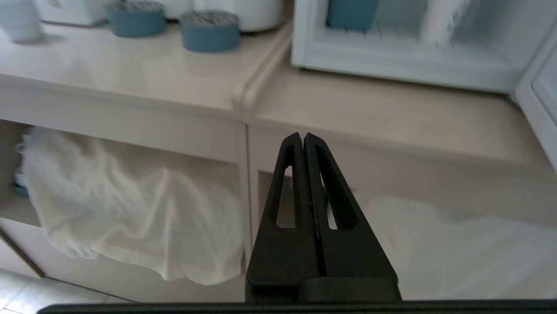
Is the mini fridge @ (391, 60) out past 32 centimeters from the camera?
yes
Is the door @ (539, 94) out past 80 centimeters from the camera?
no
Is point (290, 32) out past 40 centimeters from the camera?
yes
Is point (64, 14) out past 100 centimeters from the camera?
no
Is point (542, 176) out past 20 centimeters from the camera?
yes
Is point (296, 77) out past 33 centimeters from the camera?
yes
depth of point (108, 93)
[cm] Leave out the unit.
41.9
